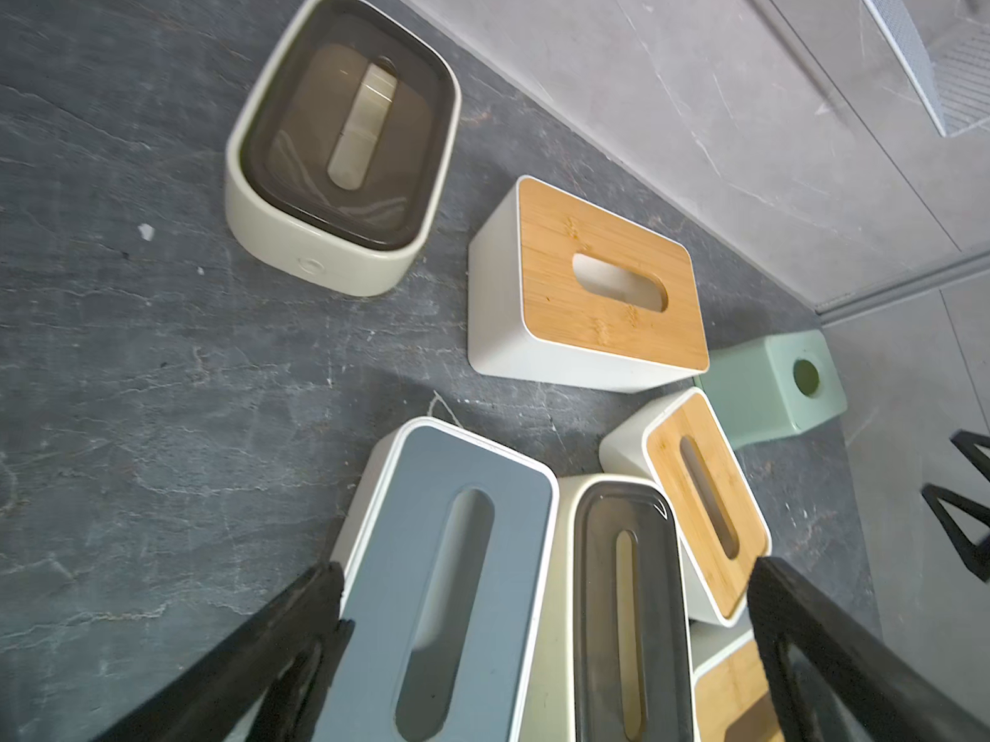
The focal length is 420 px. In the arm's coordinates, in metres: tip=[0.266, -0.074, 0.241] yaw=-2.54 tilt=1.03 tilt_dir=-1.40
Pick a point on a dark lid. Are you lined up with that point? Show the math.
Dark lid: pixel (343, 148)
Where the gripper would land if it went straight down: (365, 570)
Offset right in the image ≈ -0.058 m
Offset up in the image ≈ 0.237 m
Image right, in the arm's axes = (cos(yaw), sin(yaw)) = (cos(-2.54), sin(-2.54)) = (-0.824, -0.566)
Image up, in the arm's axes = (-sin(yaw), cos(yaw)) = (0.566, -0.824)
Move = offset right × image right + offset up × image up = -0.058 × (-0.824, -0.566) + 0.237 × (0.566, -0.824) = (0.182, -0.162) m
Goal = tip + move = (0.266, -0.074) + (0.182, -0.162) = (0.448, -0.236) m
Length of the move = √(0.182² + (-0.162)²) = 0.244 m
Lined up (within 0.02 m)? 0.244 ≥ 0.02, so no
